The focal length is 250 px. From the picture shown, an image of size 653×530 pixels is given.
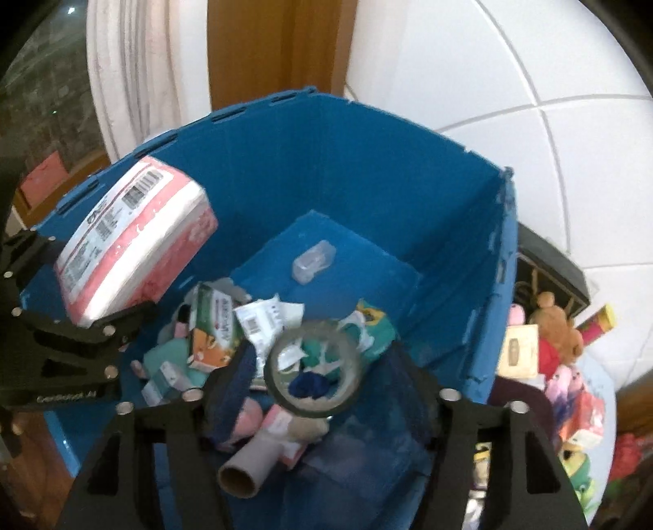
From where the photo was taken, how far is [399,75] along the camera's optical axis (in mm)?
420

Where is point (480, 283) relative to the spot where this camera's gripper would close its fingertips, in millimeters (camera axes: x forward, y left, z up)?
(39, -122, 33)

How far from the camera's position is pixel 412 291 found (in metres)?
0.506

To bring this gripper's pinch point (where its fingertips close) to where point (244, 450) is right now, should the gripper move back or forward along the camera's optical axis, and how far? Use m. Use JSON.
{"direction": "forward", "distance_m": 0.106}

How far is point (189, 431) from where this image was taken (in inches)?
2.25

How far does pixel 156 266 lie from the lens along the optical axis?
0.126 m

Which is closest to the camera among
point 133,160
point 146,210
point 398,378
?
point 398,378

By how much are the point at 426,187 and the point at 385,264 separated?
0.640 feet

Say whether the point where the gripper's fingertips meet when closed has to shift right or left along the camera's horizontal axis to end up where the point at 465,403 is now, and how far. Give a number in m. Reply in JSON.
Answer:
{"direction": "right", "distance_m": 0.048}

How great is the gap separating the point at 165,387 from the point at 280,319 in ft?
0.614

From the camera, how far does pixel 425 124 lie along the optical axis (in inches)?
18.82

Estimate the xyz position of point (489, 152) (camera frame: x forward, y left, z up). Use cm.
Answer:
(42.4, -37.8, 28.5)

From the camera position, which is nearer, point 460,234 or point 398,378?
point 398,378

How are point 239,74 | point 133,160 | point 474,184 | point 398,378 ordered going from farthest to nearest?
point 239,74
point 474,184
point 133,160
point 398,378

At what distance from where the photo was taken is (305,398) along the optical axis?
30.8 cm

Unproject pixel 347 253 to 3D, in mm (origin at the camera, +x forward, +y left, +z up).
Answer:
(547, -57, 54)

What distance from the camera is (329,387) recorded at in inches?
12.63

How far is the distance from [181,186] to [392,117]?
38.5 cm

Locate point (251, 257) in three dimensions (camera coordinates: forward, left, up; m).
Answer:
(0.514, 0.147, 0.043)

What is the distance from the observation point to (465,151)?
1.064 ft

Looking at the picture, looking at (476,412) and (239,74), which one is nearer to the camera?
(476,412)

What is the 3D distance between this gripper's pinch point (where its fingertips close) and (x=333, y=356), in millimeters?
232

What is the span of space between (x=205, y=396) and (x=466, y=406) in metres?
0.089

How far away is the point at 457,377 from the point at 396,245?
44.5cm

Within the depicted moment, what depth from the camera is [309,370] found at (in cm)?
33.8

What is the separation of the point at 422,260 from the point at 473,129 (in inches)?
13.15

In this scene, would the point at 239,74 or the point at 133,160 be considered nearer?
the point at 133,160
